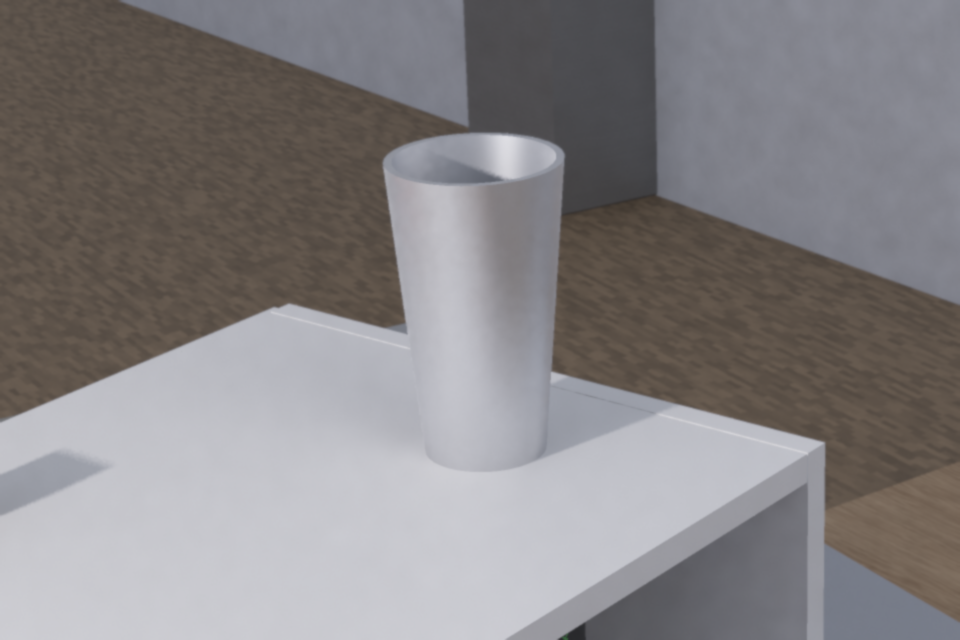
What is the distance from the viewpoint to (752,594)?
0.998m

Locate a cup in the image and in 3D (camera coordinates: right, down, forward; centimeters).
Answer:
[479, 290], at (0.0, -1.1, 92.4)

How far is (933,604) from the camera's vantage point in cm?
180.8

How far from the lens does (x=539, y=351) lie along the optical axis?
94.6cm

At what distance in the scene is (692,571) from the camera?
3.327ft

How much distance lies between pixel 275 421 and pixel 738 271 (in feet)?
9.436

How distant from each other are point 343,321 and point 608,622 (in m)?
0.177

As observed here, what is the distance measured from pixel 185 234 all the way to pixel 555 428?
3.167 m

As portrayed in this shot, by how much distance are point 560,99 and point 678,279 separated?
0.408 m

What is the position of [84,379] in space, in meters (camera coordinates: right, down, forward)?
(-0.545, 0.082, 3.537)

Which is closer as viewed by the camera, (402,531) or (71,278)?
(402,531)

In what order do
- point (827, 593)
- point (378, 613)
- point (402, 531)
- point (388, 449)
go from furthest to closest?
1. point (827, 593)
2. point (388, 449)
3. point (402, 531)
4. point (378, 613)

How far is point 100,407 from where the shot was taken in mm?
1031

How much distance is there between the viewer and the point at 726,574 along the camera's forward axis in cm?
100.3

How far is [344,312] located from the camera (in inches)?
147.50

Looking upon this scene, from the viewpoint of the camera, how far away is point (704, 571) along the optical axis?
101.0 cm

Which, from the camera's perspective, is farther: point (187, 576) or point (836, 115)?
point (836, 115)

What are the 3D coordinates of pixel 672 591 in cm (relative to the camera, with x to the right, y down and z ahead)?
(7.7, 10.8, 102.4)
